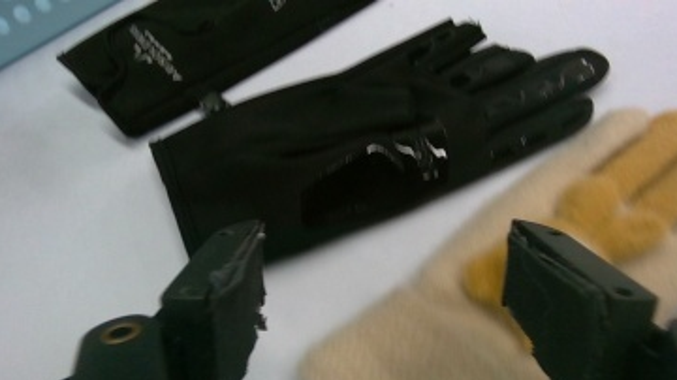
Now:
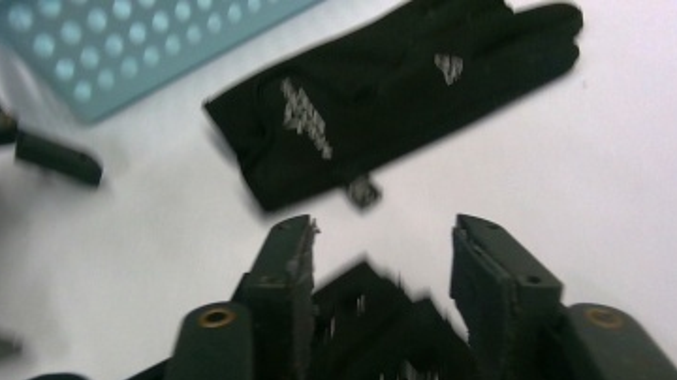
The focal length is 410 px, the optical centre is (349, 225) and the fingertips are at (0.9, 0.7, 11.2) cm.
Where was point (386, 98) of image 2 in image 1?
[224, 28]
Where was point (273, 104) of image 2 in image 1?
[123, 44]
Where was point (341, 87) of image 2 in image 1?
[182, 24]
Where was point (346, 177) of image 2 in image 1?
[199, 96]
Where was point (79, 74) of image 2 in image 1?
out of view
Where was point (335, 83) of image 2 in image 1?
[177, 22]
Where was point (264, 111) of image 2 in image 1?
[115, 51]
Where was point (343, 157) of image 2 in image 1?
[193, 80]
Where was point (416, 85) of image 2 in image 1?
[248, 15]
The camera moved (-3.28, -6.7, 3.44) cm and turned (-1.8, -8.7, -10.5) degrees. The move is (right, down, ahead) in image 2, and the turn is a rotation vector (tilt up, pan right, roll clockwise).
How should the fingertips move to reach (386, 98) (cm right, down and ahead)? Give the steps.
Match in image 1: (224, 28)
Lens distortion: small
Corrected for the turn = (224, 28) rotated by (1.8, 8.7, 10.5) degrees = (326, 4)
Shift in y = 4 - 98 = -94 px
Pixels from centre = 4 - 225 = -221 px
Depth = (focal length * move down - pixels from centre * move ahead) / shift = (410 * (-6.7) - (-221) * 3.44) / (-94) = (-2747 - (-760.24)) / (-94) = -1986.76 / (-94) = 21.1 cm
Right of the camera = (x - centre x) * depth / focal length = (386 - 349) * 21.1 / 410 = 1.9 cm
Down from the camera = (y - centre y) * depth / focal length = (98 - 225) * 21.1 / 410 = -6.5 cm
Offset = (right, down, depth) - fingertips = (1.9, -6.5, 21.1) - (0.9, 0.7, 11.2) = (1.0, -7.2, 9.9) cm
Is that point where the fingertips would close? no
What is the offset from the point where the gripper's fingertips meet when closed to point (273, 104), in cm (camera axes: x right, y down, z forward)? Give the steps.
Match in image 1: (123, 44)
Lens distortion: small
Corrected for the turn = (123, 44) rotated by (1.8, 8.7, 10.5) degrees = (230, 9)
Shift in y = 9 - 104 = -95 px
Pixels from centre = 9 - 225 = -216 px
Depth = (focal length * move down - pixels from centre * move ahead) / shift = (410 * (-6.7) - (-216) * 3.44) / (-95) = (-2747 - (-743.04)) / (-95) = -2003.96 / (-95) = 21.1 cm
Right of the camera = (x - centre x) * depth / focal length = (273 - 349) * 21.1 / 410 = -3.9 cm
Down from the camera = (y - centre y) * depth / focal length = (104 - 225) * 21.1 / 410 = -6.2 cm
Offset = (right, down, depth) - fingertips = (-3.9, -6.2, 21.1) - (0.9, 0.7, 11.2) = (-4.8, -6.9, 9.9) cm
Is that point where the fingertips would close? no
